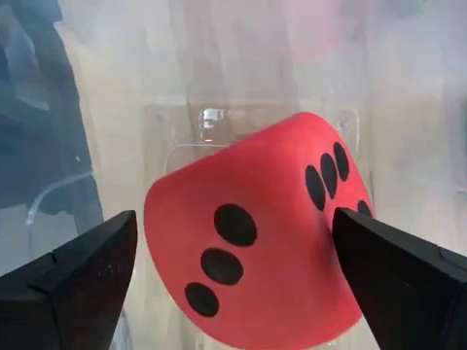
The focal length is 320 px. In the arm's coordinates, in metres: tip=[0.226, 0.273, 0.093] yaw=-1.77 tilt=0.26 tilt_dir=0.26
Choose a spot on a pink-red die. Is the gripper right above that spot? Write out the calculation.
Pink-red die: at (254, 254)
Where the gripper would land: (243, 227)
Offset right in the picture ≈ 0.004 m
Offset up in the picture ≈ -0.009 m
Picture right, in the arm's axes = (cos(yaw), sin(yaw)) = (cos(-1.77), sin(-1.77)) = (-0.198, -0.980)
Picture up, in the arm's axes = (-sin(yaw), cos(yaw)) = (0.980, -0.198)
Move = offset right × picture right + offset up × picture up = 0.004 × (-0.198, -0.980) + (-0.009) × (0.980, -0.198) = (-0.010, -0.002) m
Goal = tip + move = (0.226, 0.273) + (-0.010, -0.002) = (0.216, 0.271) m
Distance to move = √((-0.010)² + (-0.002)²) = 0.010 m
Lined up (within 0.02 m)? 0.010 < 0.02, so yes
